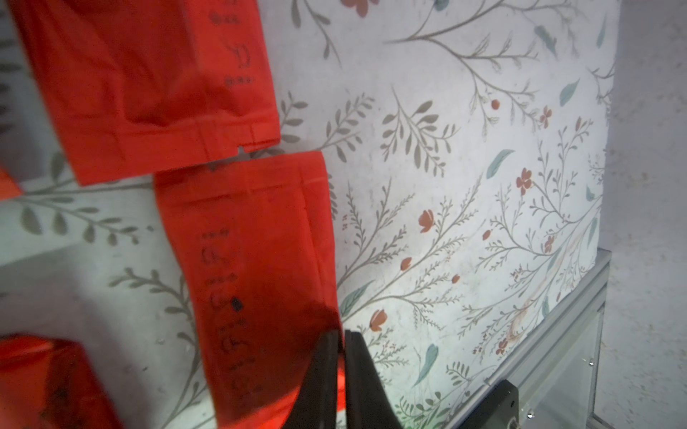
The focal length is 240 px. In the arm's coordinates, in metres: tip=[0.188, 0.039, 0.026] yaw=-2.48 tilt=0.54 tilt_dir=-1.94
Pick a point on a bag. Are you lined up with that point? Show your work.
Bag: at (154, 76)
Spot straight below the gripper: (335, 337)
Gap right in the image: about -0.051 m
Gap up in the image: about 0.087 m
Image right, in the arm's axes = (cos(yaw), sin(yaw)) = (cos(-2.48), sin(-2.48)) = (-0.789, -0.614)
Image up, in the arm's axes = (-sin(yaw), cos(yaw)) = (0.614, -0.789)
Move = gap right * image right + gap up * image up = -0.051 * (-0.789, -0.614) + 0.087 * (0.614, -0.789) = (0.094, -0.037) m
Target = tip + move = (0.188, 0.039) + (0.094, -0.037) = (0.282, 0.002) m
Length of the move = sqrt(0.094^2 + (-0.037)^2) = 0.101 m
Lined up (within 0.02 m)? 0.101 >= 0.02, so no
